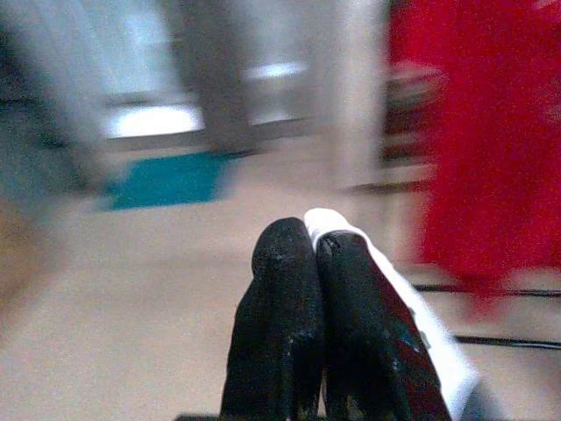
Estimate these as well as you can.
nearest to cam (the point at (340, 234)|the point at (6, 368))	point at (340, 234)
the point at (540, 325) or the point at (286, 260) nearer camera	point at (286, 260)
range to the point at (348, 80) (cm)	99
